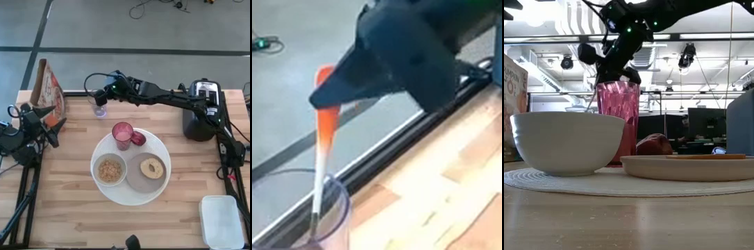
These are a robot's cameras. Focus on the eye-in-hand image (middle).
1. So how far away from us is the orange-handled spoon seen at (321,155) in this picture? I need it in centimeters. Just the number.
37.5
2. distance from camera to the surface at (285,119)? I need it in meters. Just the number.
2.326
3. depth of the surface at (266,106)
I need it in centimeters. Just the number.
242.8
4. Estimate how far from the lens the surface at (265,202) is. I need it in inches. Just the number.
15.7
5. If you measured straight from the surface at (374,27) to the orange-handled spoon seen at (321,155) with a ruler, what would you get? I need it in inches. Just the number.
5.8
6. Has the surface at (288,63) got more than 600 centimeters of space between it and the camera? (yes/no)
No.
